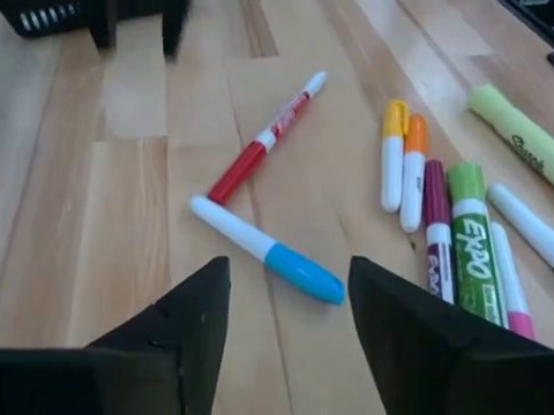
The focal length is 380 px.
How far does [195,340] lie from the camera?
67 mm

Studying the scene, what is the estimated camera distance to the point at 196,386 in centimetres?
6.9

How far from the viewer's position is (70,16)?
283 millimetres

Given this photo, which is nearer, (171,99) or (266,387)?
(266,387)

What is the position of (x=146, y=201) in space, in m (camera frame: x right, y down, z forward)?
(-0.070, -0.003, 0.196)

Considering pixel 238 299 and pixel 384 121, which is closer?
pixel 238 299

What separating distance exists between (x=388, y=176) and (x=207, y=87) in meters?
0.138

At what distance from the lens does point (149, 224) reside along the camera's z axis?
0.616ft

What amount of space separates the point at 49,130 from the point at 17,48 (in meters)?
0.105

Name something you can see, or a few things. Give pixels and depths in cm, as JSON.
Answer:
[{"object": "table", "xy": [117, 231], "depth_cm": 18.4}, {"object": "blue-capped marker", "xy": [267, 249], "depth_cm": 17.1}]

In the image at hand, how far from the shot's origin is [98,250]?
6.93 inches

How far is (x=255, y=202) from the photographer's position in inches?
7.92

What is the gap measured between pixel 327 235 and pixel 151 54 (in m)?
0.198

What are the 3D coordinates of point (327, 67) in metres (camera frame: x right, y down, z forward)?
(0.037, -0.105, 0.283)

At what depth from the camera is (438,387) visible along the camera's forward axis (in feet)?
0.214

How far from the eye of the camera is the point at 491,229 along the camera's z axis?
0.184 m

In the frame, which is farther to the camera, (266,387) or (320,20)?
(320,20)

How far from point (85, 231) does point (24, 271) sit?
3.2 centimetres
